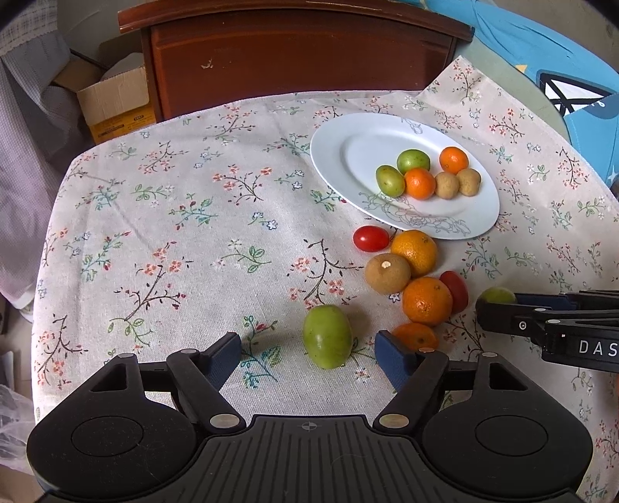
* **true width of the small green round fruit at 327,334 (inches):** 1
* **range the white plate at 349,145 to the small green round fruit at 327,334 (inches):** 8
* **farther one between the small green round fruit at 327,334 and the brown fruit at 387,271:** brown fruit
